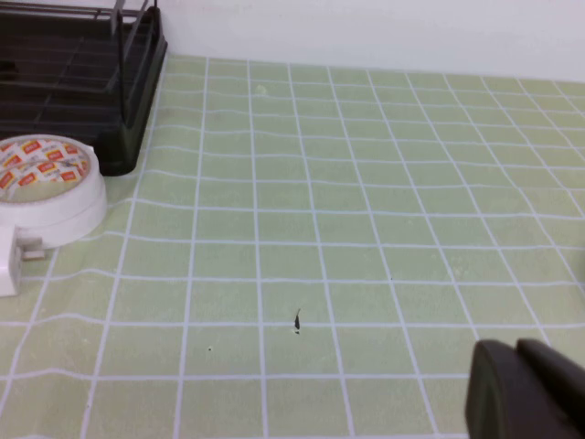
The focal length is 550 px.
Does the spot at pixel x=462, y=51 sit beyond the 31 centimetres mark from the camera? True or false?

True.

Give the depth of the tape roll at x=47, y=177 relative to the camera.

46 centimetres.

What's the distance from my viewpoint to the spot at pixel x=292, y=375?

36 centimetres.

